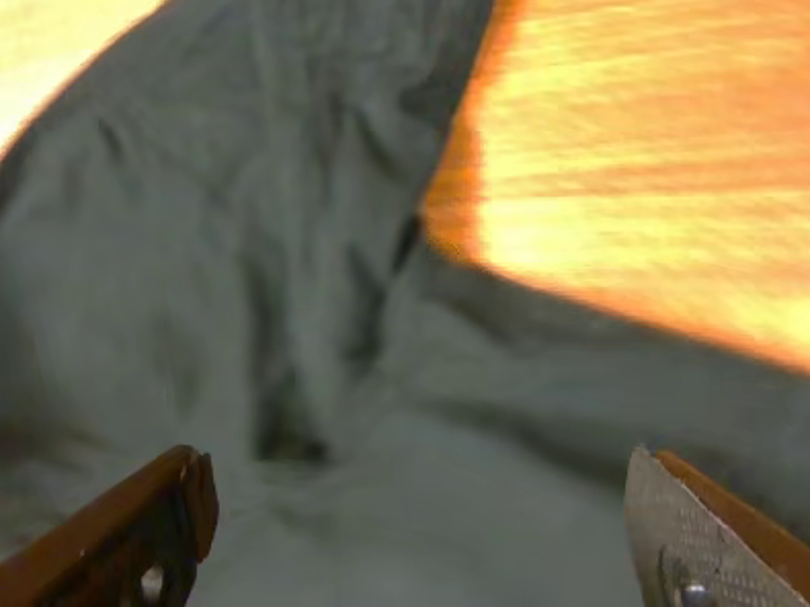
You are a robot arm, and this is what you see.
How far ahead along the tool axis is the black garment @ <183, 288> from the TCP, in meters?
about 0.259 m
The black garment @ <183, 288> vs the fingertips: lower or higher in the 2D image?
higher
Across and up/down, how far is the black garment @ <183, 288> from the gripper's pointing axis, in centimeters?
13.6 cm left, 11.3 cm down
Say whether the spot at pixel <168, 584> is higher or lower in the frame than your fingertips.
lower
